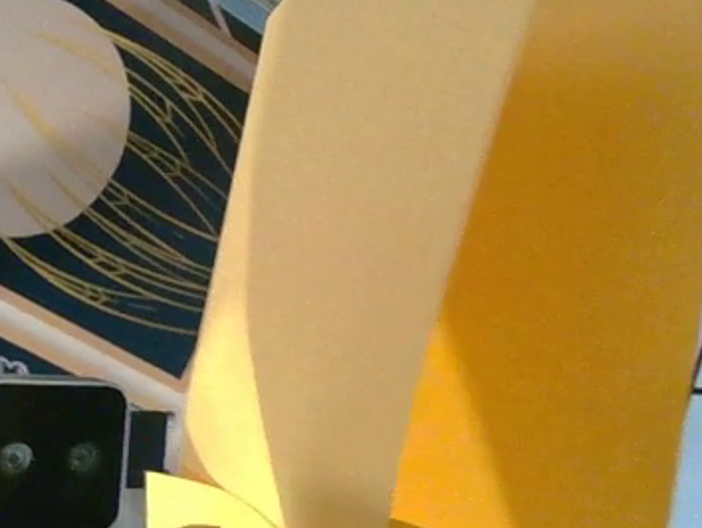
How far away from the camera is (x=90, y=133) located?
0.771 meters

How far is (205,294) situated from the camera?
81.0cm

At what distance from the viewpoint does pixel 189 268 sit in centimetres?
80.5

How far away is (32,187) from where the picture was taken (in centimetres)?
74.0

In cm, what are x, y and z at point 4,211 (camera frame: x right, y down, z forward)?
(-33.4, -5.1, 72.6)

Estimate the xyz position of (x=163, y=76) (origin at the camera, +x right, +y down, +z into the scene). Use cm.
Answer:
(-19.8, -19.7, 81.1)

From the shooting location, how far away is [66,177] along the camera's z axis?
2.482 feet

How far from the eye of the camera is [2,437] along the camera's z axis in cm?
19.7

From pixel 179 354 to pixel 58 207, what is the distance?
0.627 ft

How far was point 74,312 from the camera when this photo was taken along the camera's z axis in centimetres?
74.8

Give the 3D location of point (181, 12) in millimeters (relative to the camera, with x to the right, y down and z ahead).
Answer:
(-182, -269, 826)

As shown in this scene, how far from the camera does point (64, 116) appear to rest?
76.1cm

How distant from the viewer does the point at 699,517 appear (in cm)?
37.4
